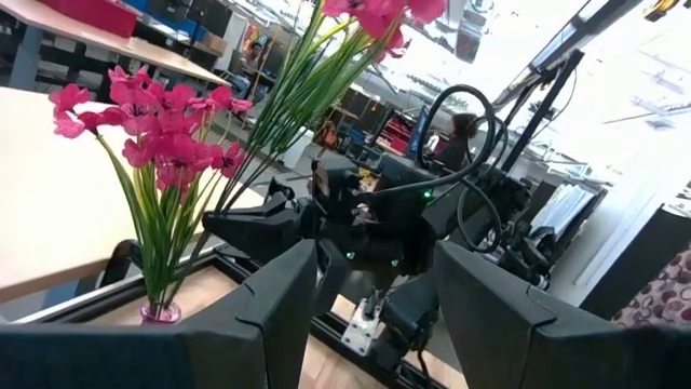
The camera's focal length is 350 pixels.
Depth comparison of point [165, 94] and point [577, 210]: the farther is point [577, 210].
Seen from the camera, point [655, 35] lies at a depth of 2831 millimetres.
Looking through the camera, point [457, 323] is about 89 millimetres away.
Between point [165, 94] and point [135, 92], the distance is 17 millimetres.
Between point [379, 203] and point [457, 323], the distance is 264 millimetres.
